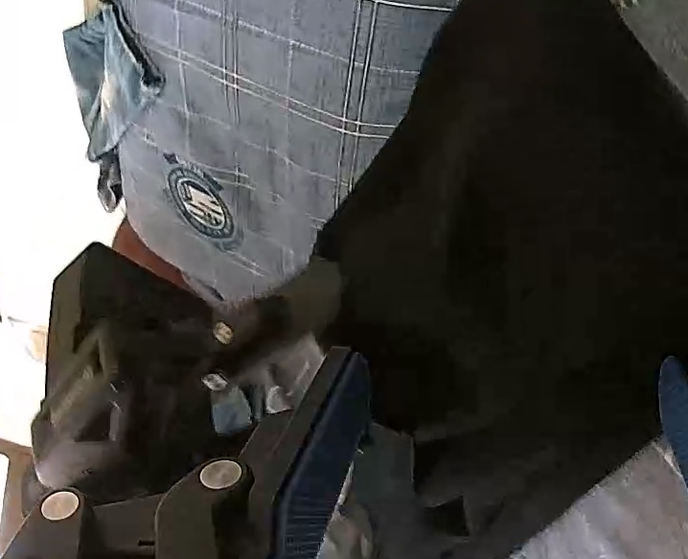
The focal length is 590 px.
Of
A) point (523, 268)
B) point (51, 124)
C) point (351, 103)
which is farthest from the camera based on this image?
point (51, 124)

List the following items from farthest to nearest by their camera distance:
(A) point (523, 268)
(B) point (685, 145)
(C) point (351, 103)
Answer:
(C) point (351, 103) > (A) point (523, 268) > (B) point (685, 145)

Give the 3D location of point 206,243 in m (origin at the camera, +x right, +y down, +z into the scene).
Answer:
(-0.212, -0.050, 0.888)

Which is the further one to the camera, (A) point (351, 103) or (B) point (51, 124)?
(B) point (51, 124)

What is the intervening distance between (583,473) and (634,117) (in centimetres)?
9.2

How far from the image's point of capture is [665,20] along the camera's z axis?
5.04 inches

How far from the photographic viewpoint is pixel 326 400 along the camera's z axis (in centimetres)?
10.5

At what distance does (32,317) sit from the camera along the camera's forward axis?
173.0cm

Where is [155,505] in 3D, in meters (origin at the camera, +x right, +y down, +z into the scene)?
(-0.032, 0.036, 0.087)

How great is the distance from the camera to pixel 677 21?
12.2 cm

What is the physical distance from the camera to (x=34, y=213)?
1.30m

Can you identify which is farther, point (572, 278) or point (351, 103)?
point (351, 103)

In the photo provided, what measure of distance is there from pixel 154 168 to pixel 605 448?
31.26 inches

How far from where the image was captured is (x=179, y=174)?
0.80 meters

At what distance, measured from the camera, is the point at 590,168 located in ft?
0.39

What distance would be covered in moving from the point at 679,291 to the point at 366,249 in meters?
0.10

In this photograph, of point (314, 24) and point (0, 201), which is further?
point (0, 201)

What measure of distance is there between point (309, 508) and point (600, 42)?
0.13 m

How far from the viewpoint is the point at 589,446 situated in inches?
5.17

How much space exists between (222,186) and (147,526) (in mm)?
714

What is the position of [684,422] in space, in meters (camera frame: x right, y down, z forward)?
(0.059, 0.028, 0.091)

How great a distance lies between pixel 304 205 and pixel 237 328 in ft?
1.73

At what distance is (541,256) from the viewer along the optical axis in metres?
0.13
